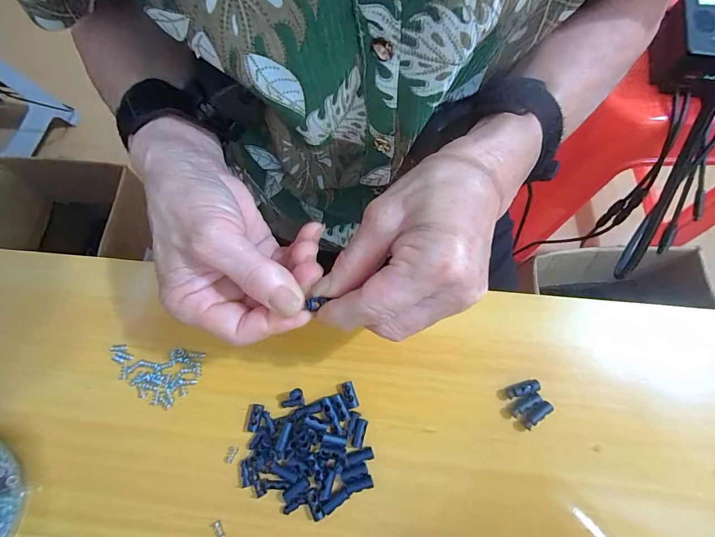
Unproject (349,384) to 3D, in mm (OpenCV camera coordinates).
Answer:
(-6, 84, 258)

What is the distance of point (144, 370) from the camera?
0.269 meters

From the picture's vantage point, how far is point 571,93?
22.3 centimetres

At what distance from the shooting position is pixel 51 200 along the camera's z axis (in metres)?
0.727

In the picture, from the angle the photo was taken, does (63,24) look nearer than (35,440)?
Yes

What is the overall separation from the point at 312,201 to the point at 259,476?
0.719 feet

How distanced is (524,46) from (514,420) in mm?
253

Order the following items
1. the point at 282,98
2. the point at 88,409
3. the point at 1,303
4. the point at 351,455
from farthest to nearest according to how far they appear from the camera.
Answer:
the point at 1,303
the point at 88,409
the point at 351,455
the point at 282,98

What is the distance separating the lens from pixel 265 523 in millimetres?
236

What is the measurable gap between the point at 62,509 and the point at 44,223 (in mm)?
680

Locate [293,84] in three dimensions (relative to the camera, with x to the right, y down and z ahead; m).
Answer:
(-0.038, -0.108, 0.209)

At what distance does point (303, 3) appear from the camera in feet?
0.561

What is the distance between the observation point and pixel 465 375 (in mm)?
258

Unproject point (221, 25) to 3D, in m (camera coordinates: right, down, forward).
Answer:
(-0.066, -0.119, 0.174)

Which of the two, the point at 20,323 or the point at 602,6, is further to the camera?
the point at 20,323

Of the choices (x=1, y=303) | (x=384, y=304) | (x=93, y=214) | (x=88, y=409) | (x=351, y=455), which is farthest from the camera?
(x=93, y=214)

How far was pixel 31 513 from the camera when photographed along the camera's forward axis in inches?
9.71

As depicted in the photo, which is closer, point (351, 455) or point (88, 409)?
point (351, 455)

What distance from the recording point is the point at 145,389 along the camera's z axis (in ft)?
0.868

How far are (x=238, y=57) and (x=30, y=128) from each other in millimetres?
1015

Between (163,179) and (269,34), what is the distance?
0.095 m

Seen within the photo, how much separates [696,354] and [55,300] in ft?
1.622

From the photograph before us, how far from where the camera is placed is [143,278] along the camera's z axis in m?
0.295
